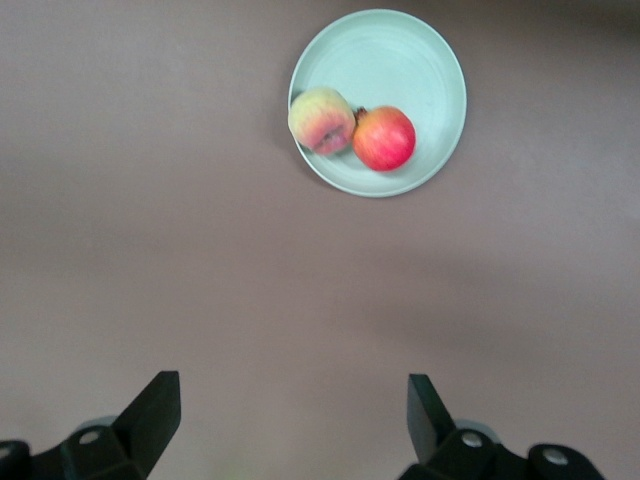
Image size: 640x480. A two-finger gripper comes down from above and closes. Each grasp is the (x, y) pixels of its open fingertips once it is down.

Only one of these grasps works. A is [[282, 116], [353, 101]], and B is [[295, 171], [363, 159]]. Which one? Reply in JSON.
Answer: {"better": "A", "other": "finger_hits_object"}

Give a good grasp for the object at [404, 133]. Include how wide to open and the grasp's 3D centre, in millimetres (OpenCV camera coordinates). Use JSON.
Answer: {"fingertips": [[353, 163], [394, 101]], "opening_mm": 90, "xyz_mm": [65, -137, 486]}

